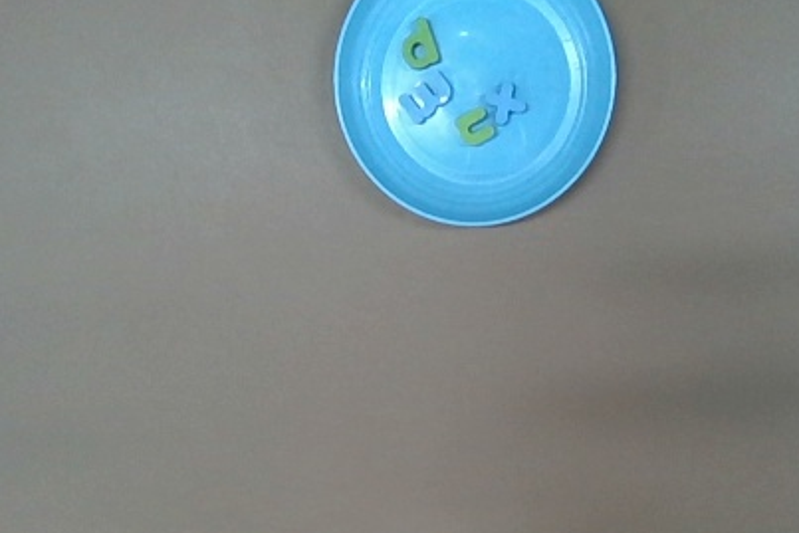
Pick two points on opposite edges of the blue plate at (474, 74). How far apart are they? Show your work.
Real size ≈ 19.9 cm
Opposite edges: (336, 77), (615, 77)
Size in pixels = 615 - 336 = 279 px
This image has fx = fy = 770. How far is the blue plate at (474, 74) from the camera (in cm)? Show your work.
Distance = focal length * real size / size in pixels = 770 * 19.9 / 279 = 54.9 cm
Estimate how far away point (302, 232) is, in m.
0.59
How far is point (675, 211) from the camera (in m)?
0.58
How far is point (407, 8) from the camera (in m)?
0.55
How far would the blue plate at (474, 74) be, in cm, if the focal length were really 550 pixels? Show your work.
Distance = focal length * real size / size in pixels = 550 * 19.9 / 279 = 39.2 cm
